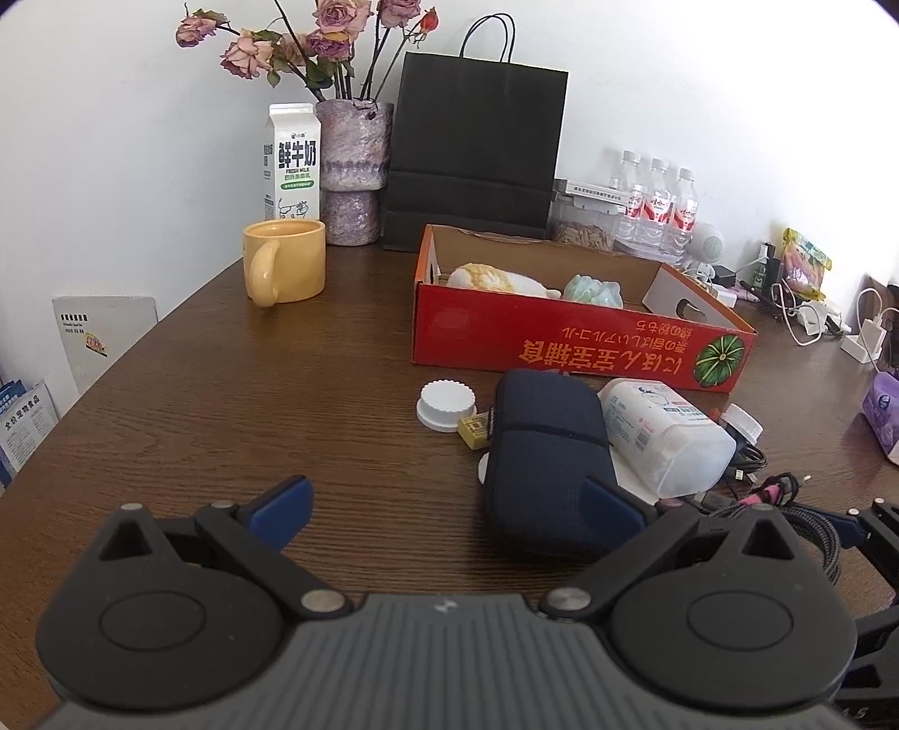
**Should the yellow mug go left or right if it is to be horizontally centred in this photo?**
Right

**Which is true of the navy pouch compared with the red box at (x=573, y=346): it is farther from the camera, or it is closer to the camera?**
Closer

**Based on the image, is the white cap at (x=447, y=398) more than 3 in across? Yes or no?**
No

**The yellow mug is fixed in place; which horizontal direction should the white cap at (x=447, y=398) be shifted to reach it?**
Left

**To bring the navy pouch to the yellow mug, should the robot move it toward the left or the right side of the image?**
Left

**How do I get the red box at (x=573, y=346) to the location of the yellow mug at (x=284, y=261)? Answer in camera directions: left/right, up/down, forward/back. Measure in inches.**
10.7 in left, then 3.7 in up, then 2.8 in forward

